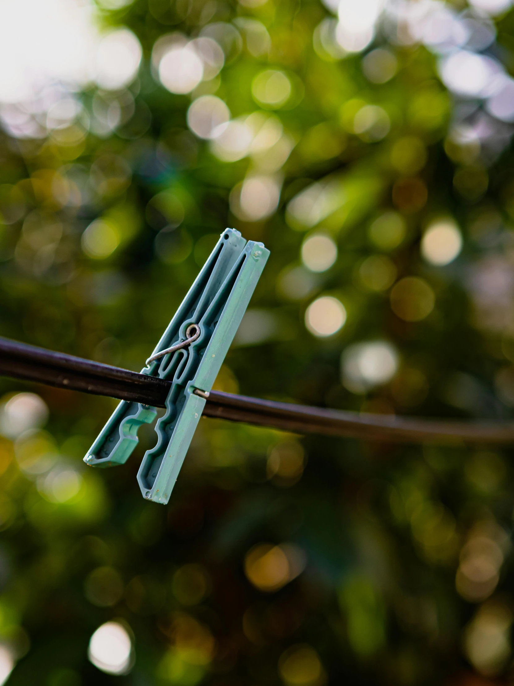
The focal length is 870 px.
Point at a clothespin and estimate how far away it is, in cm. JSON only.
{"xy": [186, 366], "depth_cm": 23.2}
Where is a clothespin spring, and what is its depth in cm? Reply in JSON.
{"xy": [190, 339], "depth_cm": 23.4}
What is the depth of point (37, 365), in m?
0.205
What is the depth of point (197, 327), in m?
0.236
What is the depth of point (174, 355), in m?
0.239
